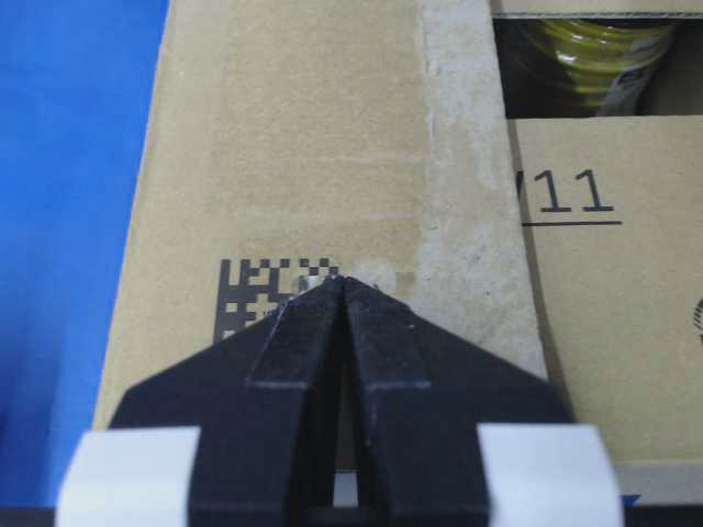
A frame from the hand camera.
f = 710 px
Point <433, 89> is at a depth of 0.193 m.
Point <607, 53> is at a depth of 0.214 m.
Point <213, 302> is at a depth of 0.160 m.
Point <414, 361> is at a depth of 0.106 m.
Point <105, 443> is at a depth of 0.082 m.
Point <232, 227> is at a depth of 0.170 m.
